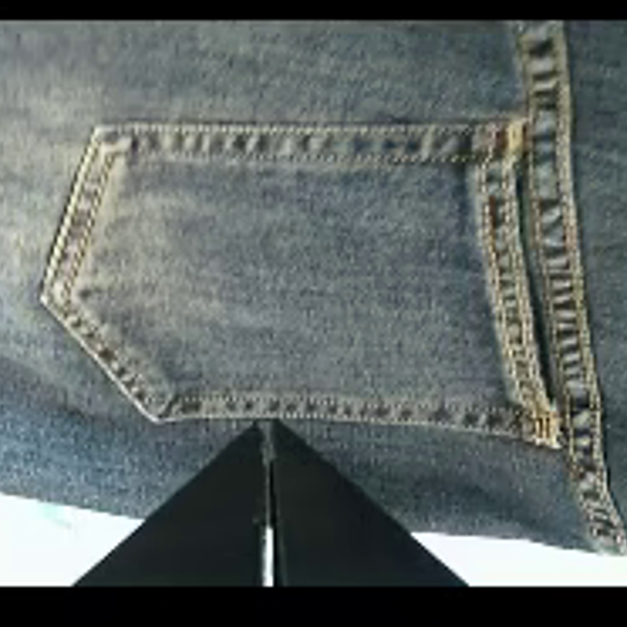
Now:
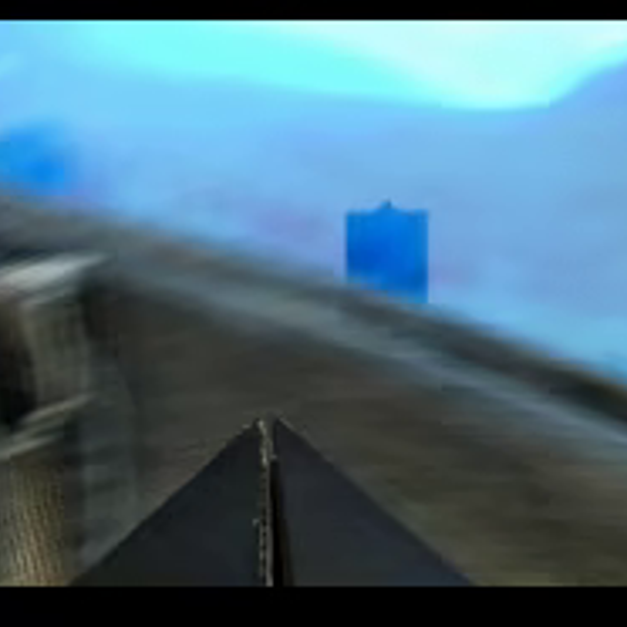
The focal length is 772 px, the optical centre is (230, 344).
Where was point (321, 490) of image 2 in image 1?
on the gripper
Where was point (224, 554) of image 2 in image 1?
on the gripper
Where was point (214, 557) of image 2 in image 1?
on the gripper
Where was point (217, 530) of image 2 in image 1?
on the gripper
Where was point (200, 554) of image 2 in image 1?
on the gripper
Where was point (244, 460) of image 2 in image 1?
on the gripper
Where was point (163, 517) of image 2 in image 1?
on the gripper
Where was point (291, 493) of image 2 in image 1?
on the gripper
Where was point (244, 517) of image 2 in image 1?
on the gripper
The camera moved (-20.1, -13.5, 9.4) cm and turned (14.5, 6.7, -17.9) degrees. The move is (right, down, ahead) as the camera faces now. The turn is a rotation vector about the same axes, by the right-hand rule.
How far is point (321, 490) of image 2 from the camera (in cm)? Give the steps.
In image 1: it moves with the camera, so can't triangulate
Estimated depth ~ 12.8 cm
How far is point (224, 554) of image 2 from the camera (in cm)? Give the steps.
In image 1: it moves with the camera, so can't triangulate
Estimated depth ~ 10.7 cm
